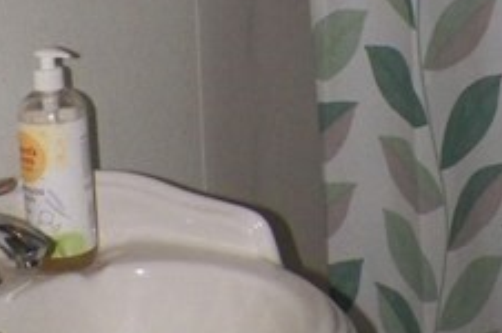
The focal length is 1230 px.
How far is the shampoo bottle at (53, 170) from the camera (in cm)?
124.5
